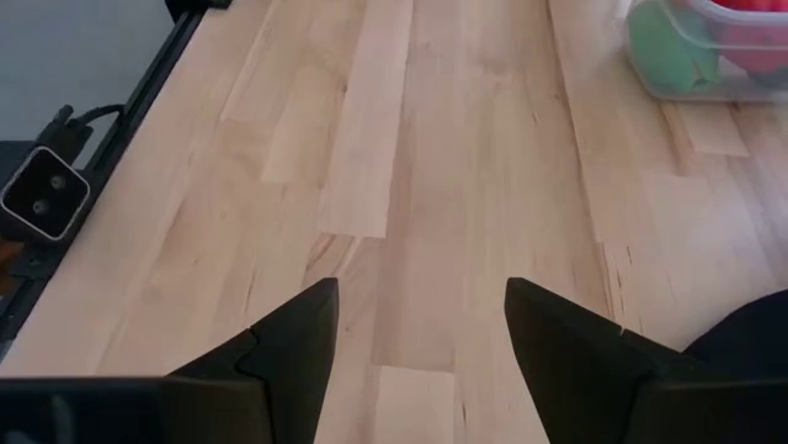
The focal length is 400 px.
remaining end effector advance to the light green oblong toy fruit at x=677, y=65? 23.8cm
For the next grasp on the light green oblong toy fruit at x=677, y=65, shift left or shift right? right
